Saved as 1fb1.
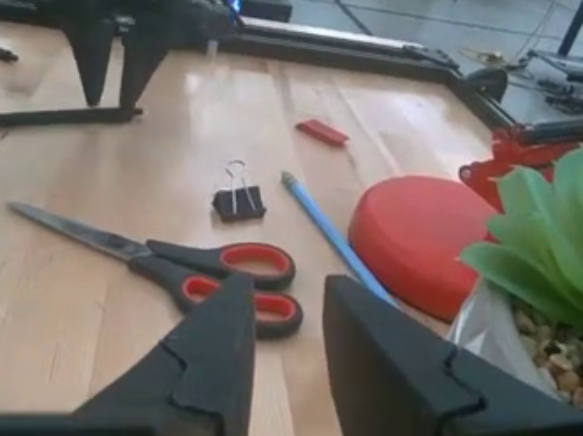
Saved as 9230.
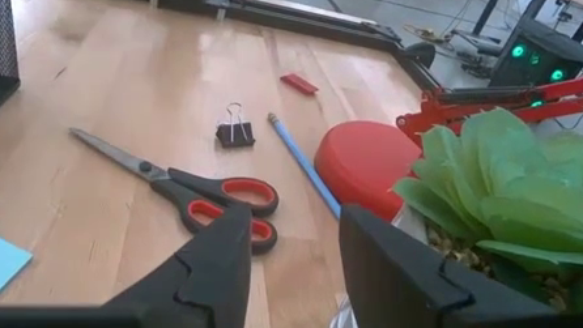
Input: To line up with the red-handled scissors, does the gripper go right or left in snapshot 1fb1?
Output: left
